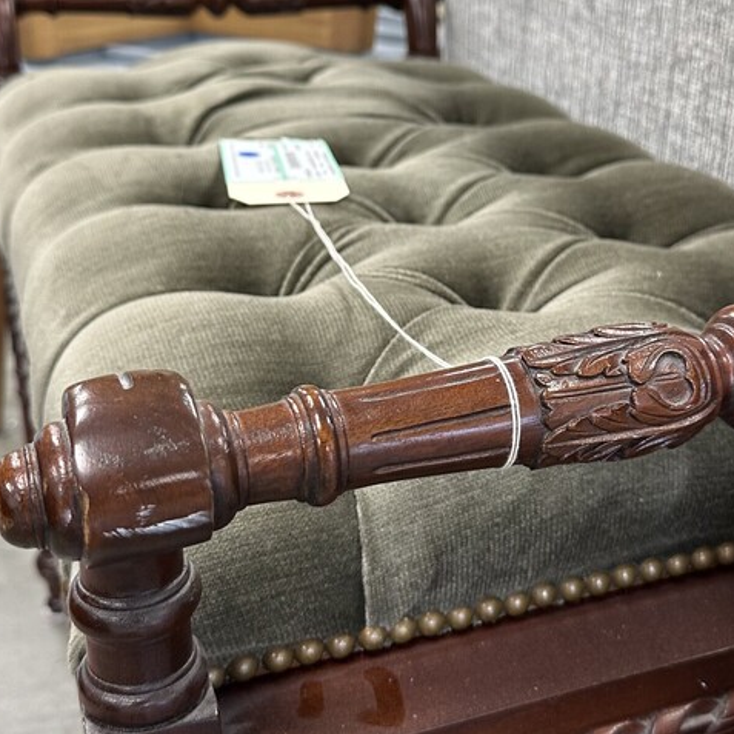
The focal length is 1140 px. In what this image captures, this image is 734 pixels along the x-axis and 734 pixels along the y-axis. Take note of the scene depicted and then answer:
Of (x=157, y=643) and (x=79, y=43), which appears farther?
(x=79, y=43)

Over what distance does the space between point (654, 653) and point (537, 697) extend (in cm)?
6

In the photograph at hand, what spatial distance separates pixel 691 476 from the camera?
1.58 ft

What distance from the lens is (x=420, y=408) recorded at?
1.15 feet

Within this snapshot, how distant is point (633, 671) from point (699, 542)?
0.24 feet

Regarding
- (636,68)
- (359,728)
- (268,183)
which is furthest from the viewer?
(636,68)

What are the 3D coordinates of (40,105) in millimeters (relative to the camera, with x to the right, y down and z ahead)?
(-268, -216, 937)

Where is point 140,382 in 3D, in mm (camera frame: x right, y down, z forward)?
(-67, 4, 343)

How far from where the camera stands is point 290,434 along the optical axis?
1.12ft

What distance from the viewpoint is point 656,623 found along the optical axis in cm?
47

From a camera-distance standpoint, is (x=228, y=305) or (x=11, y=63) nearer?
(x=228, y=305)

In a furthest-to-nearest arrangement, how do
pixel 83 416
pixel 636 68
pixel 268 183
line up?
pixel 636 68 → pixel 268 183 → pixel 83 416

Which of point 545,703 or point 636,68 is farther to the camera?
point 636,68

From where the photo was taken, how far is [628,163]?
770 mm

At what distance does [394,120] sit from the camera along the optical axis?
0.87 m

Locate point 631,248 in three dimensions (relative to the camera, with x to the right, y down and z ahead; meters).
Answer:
(0.15, -0.07, 0.62)

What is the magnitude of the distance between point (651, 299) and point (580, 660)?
192 mm

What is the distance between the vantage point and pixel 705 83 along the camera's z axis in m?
0.82

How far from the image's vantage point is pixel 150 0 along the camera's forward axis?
1.10 m

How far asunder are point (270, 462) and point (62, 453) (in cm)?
6

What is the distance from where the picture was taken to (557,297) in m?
0.58

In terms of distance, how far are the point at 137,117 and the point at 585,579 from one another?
1.83 feet

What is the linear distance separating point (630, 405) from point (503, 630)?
0.46 ft
